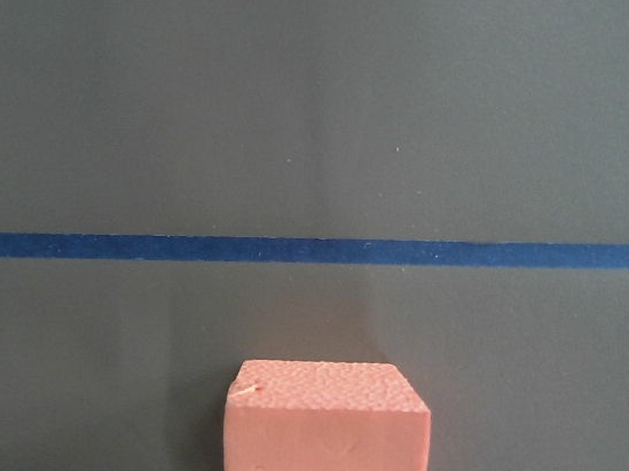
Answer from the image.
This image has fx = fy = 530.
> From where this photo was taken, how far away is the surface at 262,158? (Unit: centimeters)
21.2
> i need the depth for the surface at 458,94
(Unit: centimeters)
21.5
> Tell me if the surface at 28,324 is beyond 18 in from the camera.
no
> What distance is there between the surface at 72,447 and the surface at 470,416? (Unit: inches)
6.2
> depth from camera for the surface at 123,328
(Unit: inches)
8.2
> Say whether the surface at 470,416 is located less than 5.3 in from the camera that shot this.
no
